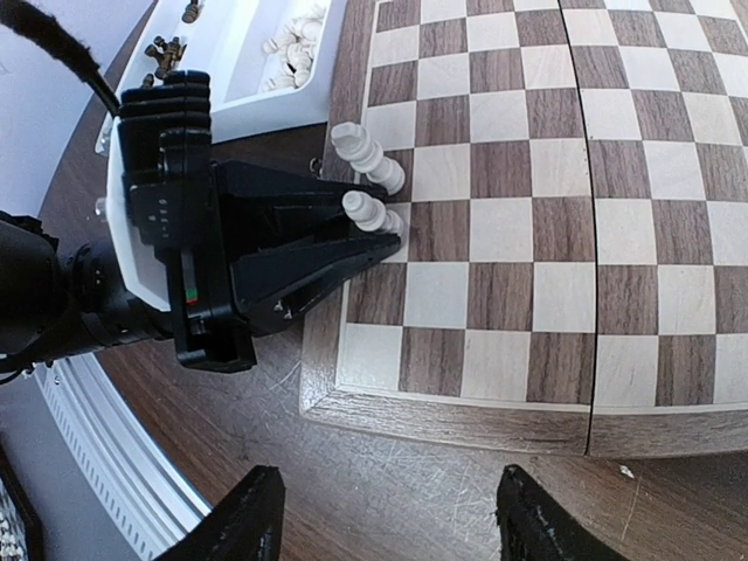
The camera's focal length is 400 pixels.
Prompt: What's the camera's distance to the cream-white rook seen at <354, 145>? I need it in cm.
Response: 16cm

